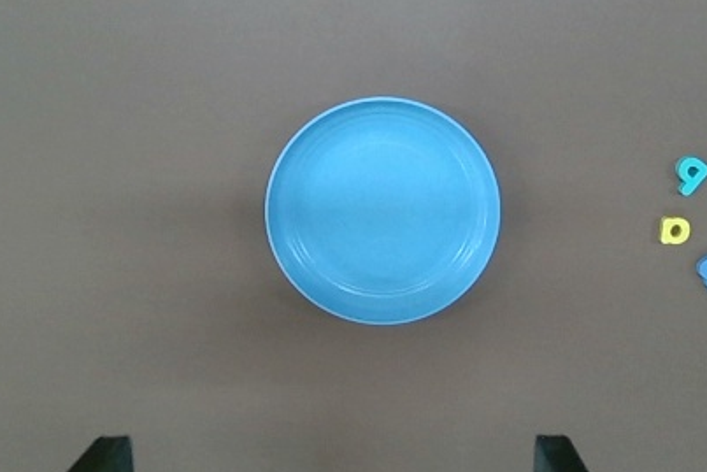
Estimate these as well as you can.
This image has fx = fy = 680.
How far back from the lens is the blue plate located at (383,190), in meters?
Close to 0.59 m.

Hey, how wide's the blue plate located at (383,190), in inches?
Probably around 8 in.

